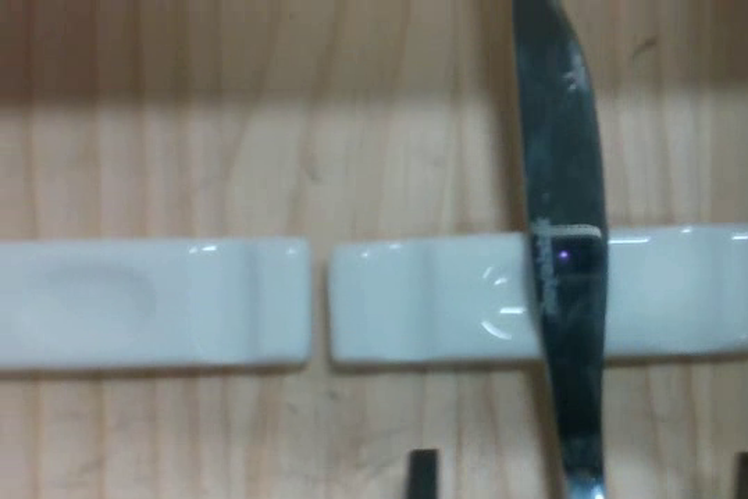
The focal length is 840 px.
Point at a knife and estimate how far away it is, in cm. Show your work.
Location: (565, 278)
Endpoints: (534, 310), (606, 305)
Size in pixels = √((606 − 534)² + (310 − 305)²) = 72 px
Real size ≈ 1.8 cm
Depth = focal length × real size ÷ size in pixels = 840 × 1.8 ÷ 72 = 21.0 cm
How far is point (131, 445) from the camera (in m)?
0.227
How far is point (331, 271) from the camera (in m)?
0.218
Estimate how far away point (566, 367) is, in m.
0.214
